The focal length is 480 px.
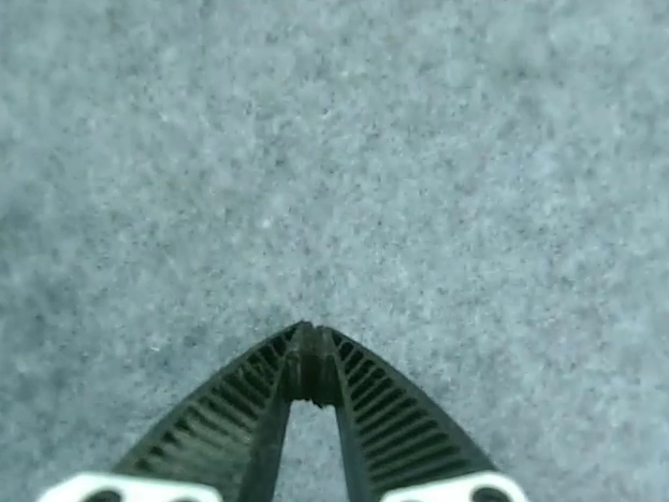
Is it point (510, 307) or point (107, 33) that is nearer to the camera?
point (510, 307)

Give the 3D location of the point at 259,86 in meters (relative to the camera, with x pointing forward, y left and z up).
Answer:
(0.146, 0.023, 0.049)

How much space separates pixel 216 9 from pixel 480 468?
0.145 metres

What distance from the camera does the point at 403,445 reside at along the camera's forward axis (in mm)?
88

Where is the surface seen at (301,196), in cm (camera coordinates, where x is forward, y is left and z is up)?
(14.1, 1.0, 1.6)

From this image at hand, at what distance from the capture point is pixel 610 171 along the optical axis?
0.133 m

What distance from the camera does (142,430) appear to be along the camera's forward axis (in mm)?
138

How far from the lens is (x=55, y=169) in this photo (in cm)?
15.0

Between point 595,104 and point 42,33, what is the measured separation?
0.171 meters

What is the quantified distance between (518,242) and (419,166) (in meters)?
0.035

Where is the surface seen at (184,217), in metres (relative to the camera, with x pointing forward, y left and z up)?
(0.144, 0.044, 0.010)

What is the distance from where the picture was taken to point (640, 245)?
0.427 ft

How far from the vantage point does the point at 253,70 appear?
147 millimetres

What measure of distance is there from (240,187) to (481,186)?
0.070 metres

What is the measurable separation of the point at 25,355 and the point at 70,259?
0.030 metres

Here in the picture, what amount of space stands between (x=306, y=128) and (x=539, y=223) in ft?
0.235

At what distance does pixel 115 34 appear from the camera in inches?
6.06

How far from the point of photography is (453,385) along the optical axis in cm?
13.1

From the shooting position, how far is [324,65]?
145 millimetres
